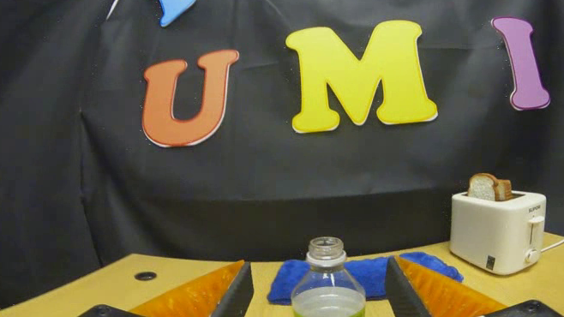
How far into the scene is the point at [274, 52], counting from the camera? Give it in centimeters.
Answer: 61.3 cm
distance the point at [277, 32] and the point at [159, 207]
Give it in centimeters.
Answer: 57.4 cm
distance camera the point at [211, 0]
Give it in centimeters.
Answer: 68.3 cm
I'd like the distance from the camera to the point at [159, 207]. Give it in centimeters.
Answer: 63.8 cm
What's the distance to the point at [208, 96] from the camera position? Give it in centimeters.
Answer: 63.7 cm
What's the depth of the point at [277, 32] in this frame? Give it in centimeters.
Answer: 61.5 cm
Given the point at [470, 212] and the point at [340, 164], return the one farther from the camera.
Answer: The point at [340, 164]
